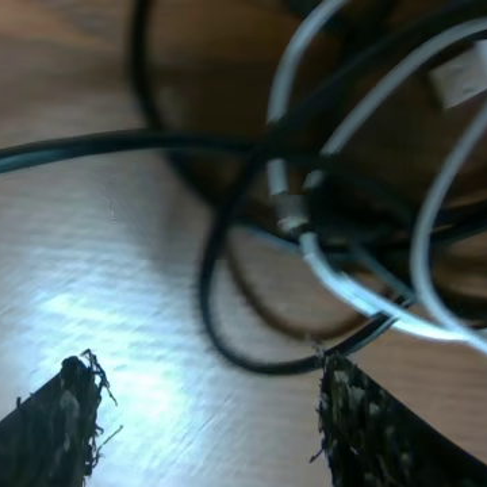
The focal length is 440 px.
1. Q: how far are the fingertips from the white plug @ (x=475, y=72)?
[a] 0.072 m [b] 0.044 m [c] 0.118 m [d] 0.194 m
c
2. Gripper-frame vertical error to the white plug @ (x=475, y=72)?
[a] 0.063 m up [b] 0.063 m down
a
